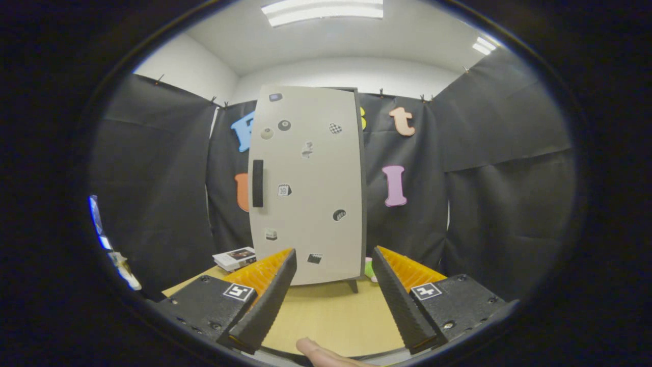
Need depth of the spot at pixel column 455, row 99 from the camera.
The spot at pixel column 455, row 99 sits about 0.732 metres away.

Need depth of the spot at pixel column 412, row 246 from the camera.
The spot at pixel column 412, row 246 sits about 1.083 metres away.

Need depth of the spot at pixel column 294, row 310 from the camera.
The spot at pixel column 294, row 310 sits about 0.437 metres away.

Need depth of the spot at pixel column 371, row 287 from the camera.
The spot at pixel column 371, row 287 sits about 0.589 metres away.

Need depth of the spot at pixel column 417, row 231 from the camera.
The spot at pixel column 417, row 231 sits about 1.078 metres away.

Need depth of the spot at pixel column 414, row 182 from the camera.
The spot at pixel column 414, row 182 sits about 1.091 metres away.

